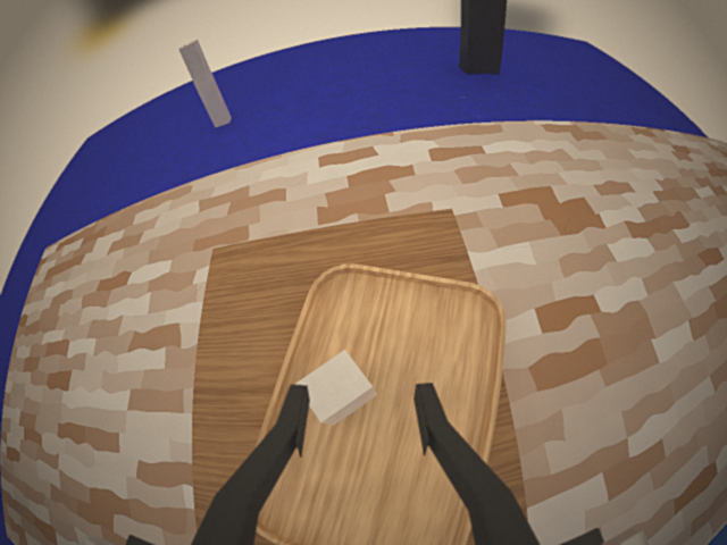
The block located at (337, 388) and pixel (377, 208): which of them is farther from the lens? Tell me briefly. -> It would be pixel (377, 208).
closest to cam between the tray located at (378, 441) and pixel (109, 262)? Tell me briefly. -> Looks like the tray located at (378, 441).
Which sits in front relative to the camera, pixel (236, 342) or pixel (72, 279)? Tell me briefly. -> Pixel (236, 342), I think.
So how far away from us is pixel (602, 369) in this picture? Tell me briefly. -> Roughly 0.193 m from the viewpoint.
how far away is pixel (619, 387) from the camera in this shot
Tell me briefly. -> 0.181 m, roughly.
